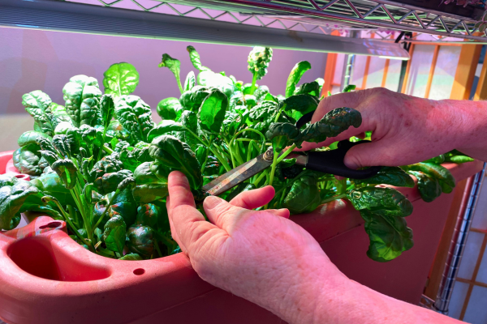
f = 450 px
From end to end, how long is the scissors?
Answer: 6.8 in
